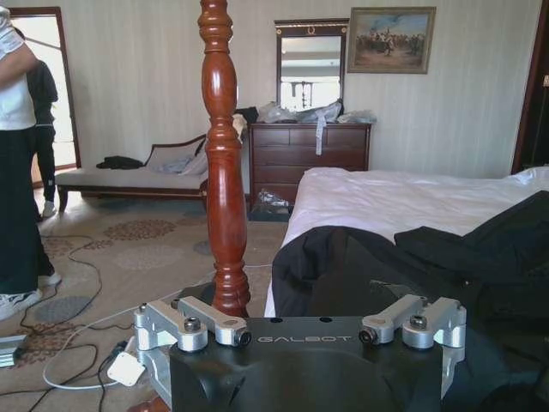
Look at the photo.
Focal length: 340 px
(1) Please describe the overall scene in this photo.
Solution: The photo shows a carpeted bedroom with a white-covered bed on the right, a turned red-brown wooden post near the centre, and a chaise and a dark wooden dresser against the far wall. A mirror and a framed painting are on the wall, and people stand at the left edge. A dark device marked GALBOT with grey metal jointed parts occupies the foreground, with cables lying on the floor to its left.
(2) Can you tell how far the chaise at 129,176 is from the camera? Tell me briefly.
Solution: Looks like 3.33 metres.
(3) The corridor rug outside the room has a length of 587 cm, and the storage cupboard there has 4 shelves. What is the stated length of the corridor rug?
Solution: 587 cm
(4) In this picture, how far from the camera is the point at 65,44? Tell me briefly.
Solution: Roughly 3.81 metres from the viewpoint.
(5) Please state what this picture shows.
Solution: The picture shows a bedroom with a bed, a dresser and a chaise, viewed from behind a dark robotic device with metal jointed parts.
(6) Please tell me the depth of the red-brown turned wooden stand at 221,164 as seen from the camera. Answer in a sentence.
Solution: It's about 0.78 metres away.
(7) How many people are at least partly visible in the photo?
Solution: Two people
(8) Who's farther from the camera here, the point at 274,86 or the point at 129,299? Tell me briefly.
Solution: Probably the point at 274,86.
